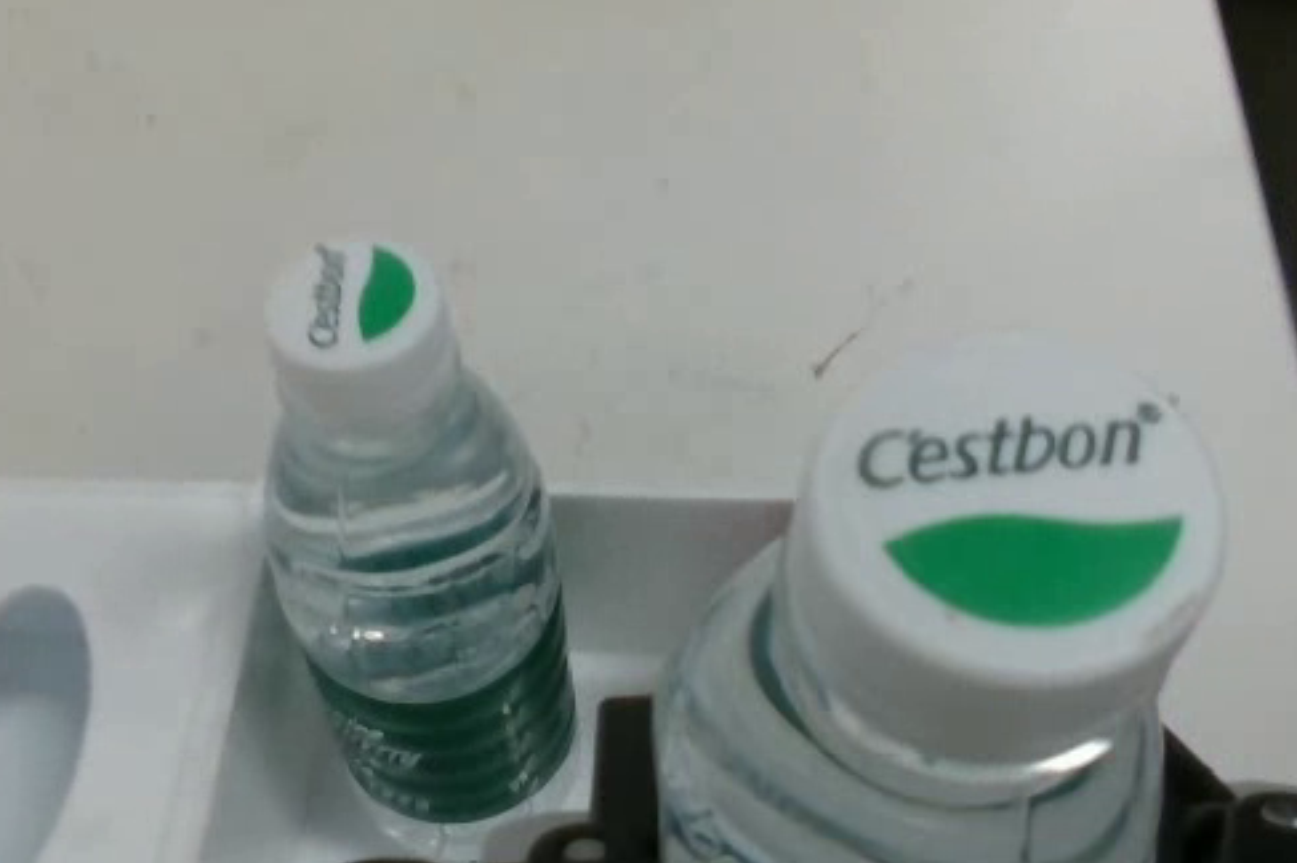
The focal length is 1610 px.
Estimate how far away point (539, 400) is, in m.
0.51
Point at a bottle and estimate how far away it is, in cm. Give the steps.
Position in the image: (411, 558)
Edges: (274, 574), (553, 531)
Size in the image = sqrt((553 - 274)**2 + (574 - 531)**2) = 282 px
Real size ~ 5.8 cm
Depth = focal length * real size / size in the image = 1610 * 5.8 / 282 = 33.1 cm
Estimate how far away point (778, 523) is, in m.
0.40
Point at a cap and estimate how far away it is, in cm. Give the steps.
Position in the image: (358, 318)
Edges: (342, 242), (378, 420)
Size in the image = sqrt((378 - 342)**2 + (420 - 242)**2) = 182 px
Real size ~ 3.2 cm
Depth = focal length * real size / size in the image = 1610 * 3.2 / 182 = 28.3 cm
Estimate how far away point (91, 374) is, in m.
0.53
